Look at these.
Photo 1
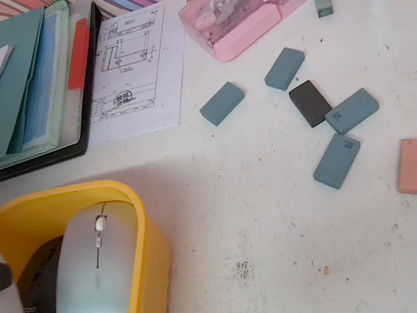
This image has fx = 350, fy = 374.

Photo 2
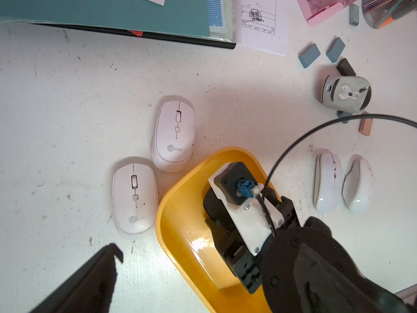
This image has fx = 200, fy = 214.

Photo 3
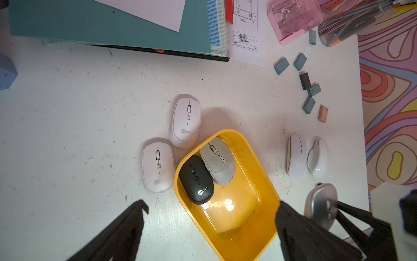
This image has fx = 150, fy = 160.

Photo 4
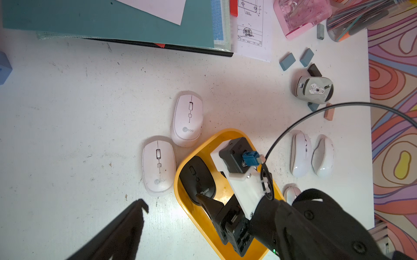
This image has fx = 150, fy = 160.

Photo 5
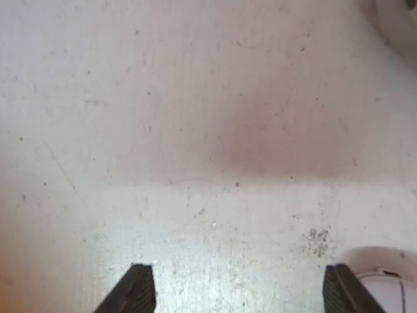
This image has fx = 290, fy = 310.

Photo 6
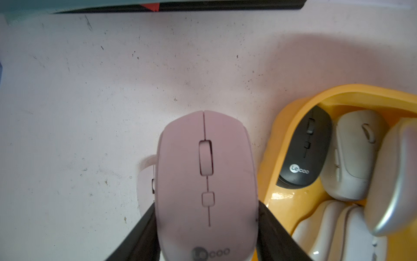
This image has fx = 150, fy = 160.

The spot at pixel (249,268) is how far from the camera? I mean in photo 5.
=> ~15.8 centimeters
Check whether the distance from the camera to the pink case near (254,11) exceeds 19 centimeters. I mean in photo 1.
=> yep
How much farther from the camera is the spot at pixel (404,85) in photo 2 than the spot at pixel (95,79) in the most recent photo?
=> 31.9 centimeters
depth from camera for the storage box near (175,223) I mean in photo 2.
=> ~31.1 centimeters
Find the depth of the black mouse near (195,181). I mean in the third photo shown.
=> ~29.7 centimeters
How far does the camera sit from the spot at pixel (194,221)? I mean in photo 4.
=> ~24.4 centimeters
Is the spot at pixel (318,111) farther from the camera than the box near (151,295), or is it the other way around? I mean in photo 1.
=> the spot at pixel (318,111)
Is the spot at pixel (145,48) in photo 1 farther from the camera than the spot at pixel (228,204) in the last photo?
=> yep
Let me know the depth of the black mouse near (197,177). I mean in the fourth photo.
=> ~28.8 centimeters
